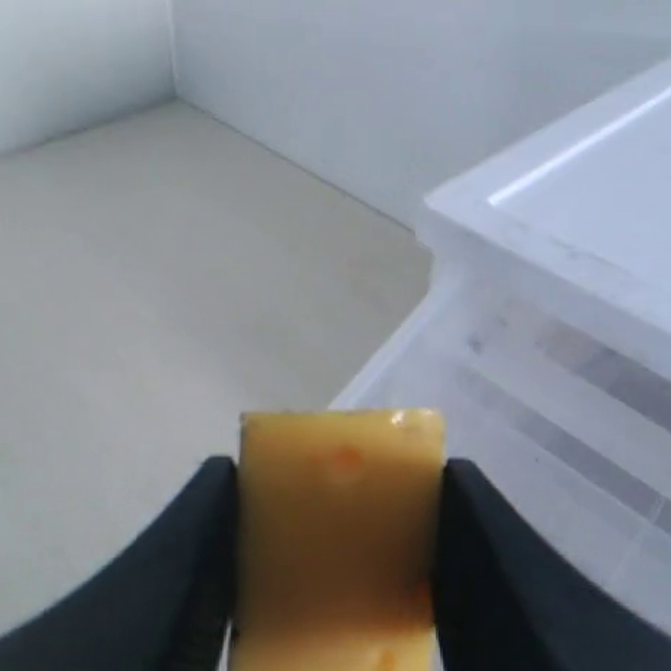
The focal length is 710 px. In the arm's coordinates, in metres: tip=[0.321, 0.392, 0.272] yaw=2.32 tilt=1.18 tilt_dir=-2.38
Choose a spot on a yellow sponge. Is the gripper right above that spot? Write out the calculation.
Yellow sponge: pixel (337, 567)
Where the gripper would land: (340, 510)
Error right in the picture: about 0.000 m
Error up in the picture: about -0.012 m
Picture right, in the arm's axes = (cos(yaw), sin(yaw)) = (cos(2.32), sin(2.32)) = (-0.681, 0.732)
Picture up, in the arm's axes = (-sin(yaw), cos(yaw)) = (-0.732, -0.681)
Move = error right * picture right + error up * picture up = 0.000 * (-0.681, 0.732) + (-0.012) * (-0.732, -0.681) = (0.009, 0.008) m
Goal = tip + move = (0.321, 0.392) + (0.009, 0.008) = (0.330, 0.400) m
Distance to move = sqrt(0.009^2 + 0.008^2) = 0.012 m
Lined up (within 0.02 m)? 0.012 < 0.02, so yes
